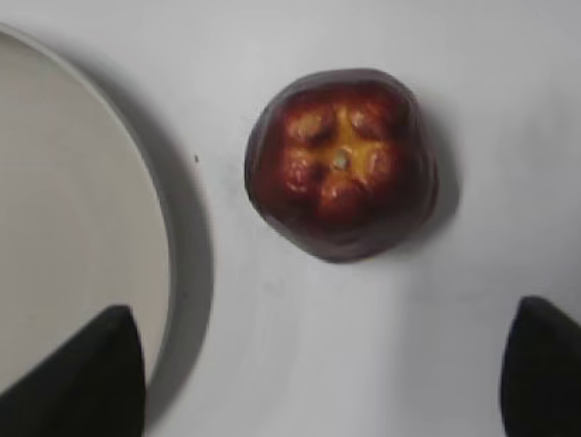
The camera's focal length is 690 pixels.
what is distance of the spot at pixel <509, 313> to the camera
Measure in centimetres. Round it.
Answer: 28cm
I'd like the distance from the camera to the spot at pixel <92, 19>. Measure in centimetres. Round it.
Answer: 31cm
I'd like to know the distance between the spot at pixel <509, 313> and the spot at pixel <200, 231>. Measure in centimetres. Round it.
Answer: 14cm
